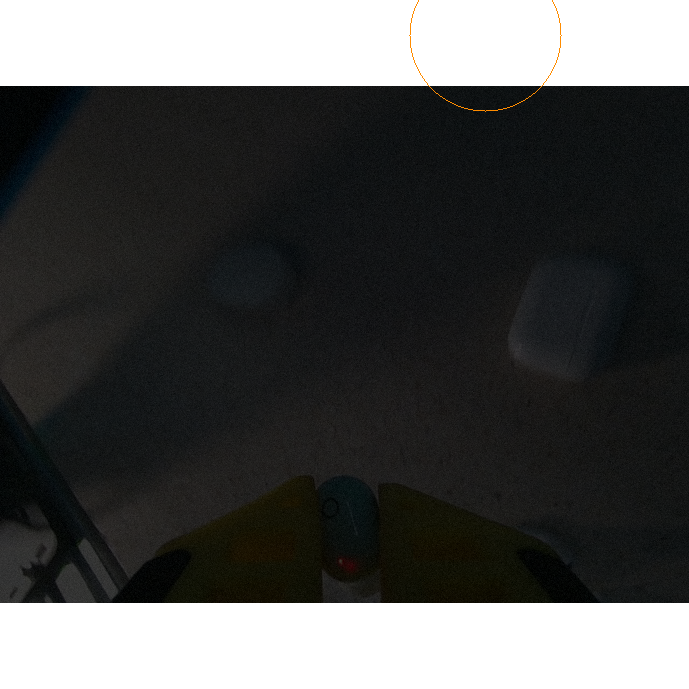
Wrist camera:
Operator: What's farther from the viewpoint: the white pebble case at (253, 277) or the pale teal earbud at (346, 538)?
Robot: white pebble case
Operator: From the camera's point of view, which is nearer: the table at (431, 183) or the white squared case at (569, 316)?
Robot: white squared case
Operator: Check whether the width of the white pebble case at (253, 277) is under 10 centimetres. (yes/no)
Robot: Yes.
